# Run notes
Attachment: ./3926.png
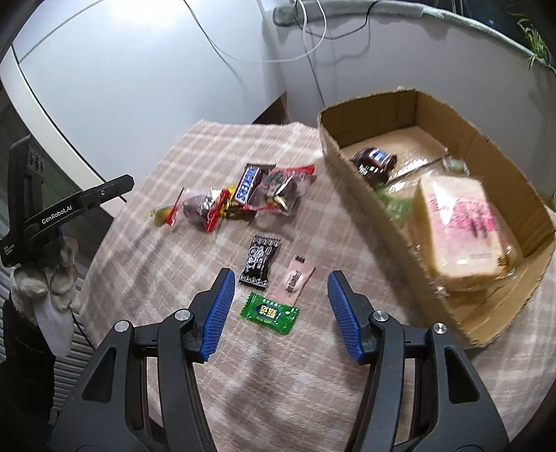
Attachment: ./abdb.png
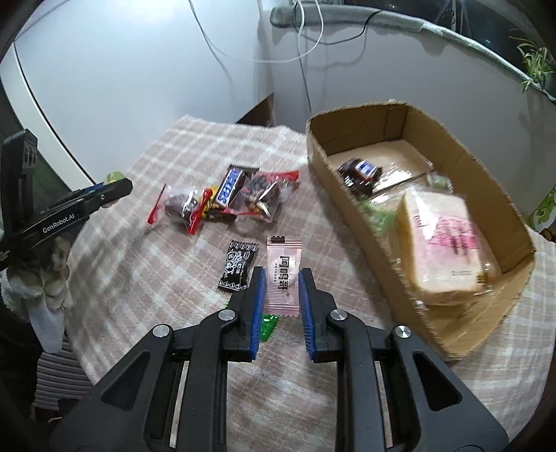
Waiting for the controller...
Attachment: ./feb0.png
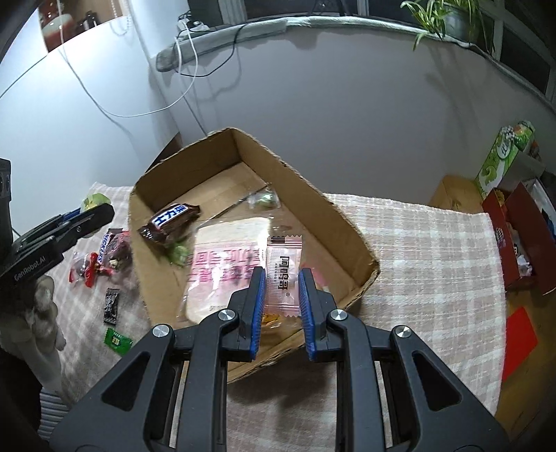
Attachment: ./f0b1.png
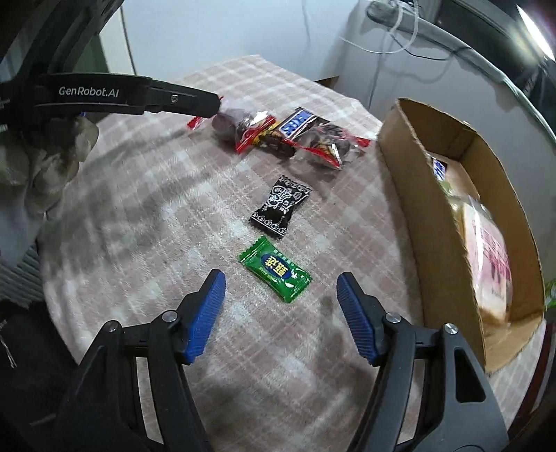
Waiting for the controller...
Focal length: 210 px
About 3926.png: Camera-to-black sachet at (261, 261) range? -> 19.5 cm
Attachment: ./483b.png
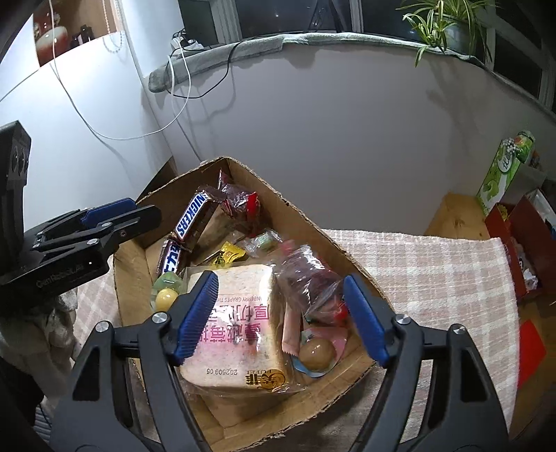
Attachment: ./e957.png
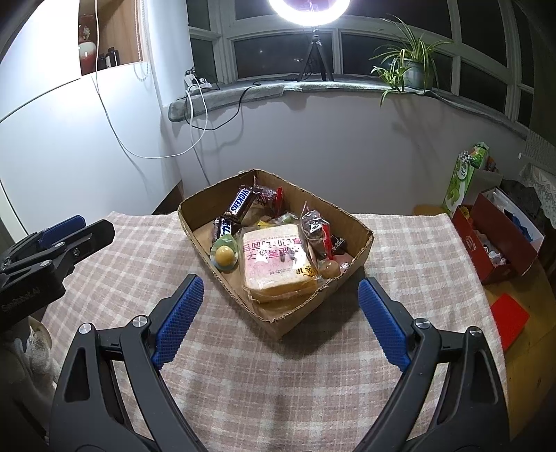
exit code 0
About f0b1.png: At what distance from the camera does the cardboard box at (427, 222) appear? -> 13.4 cm
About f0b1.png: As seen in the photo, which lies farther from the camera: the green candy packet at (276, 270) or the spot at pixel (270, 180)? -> The spot at pixel (270, 180)
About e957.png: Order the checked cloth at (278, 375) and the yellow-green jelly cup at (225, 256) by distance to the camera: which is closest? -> The checked cloth
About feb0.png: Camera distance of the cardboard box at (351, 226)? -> 15.7 cm
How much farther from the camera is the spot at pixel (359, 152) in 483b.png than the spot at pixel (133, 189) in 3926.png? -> 18.6 cm
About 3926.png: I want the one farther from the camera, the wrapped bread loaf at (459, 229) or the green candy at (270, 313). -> The green candy
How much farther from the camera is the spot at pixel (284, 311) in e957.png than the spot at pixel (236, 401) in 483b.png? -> 10.8 cm
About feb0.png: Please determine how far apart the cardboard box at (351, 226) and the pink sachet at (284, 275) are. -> 6.8 cm
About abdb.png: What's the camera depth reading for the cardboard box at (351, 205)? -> 16.1 cm
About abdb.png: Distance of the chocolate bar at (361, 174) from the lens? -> 17.7 cm
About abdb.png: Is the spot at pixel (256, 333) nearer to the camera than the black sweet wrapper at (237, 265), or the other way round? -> The spot at pixel (256, 333)
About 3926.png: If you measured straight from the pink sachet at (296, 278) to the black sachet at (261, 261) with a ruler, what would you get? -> 3.6 cm
